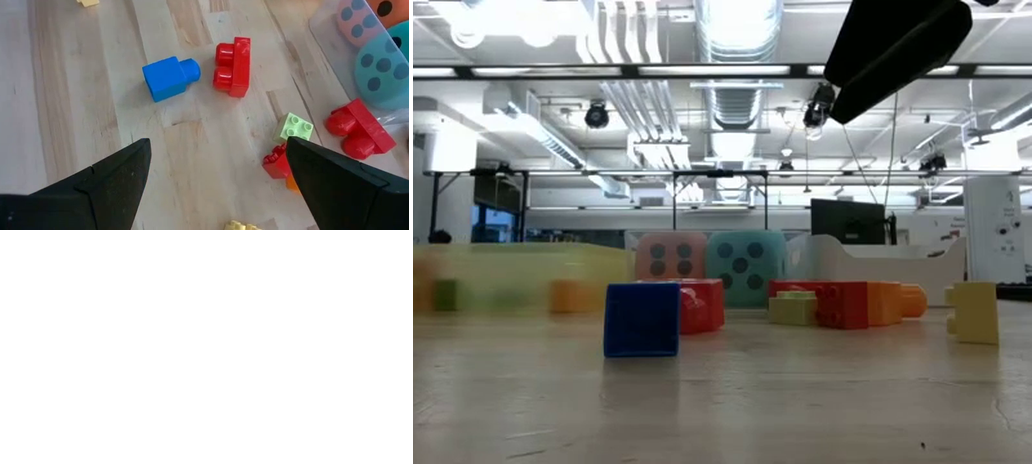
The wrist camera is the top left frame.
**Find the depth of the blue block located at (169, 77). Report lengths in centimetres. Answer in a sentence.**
The camera is 21.8 centimetres from the blue block located at (169, 77).

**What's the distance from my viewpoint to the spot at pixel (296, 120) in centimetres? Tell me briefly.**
Estimated at 23.4 centimetres.

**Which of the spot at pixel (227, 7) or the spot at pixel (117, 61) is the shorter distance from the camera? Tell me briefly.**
Looks like the spot at pixel (117, 61).

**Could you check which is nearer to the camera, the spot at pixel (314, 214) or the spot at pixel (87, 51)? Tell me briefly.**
the spot at pixel (314, 214)

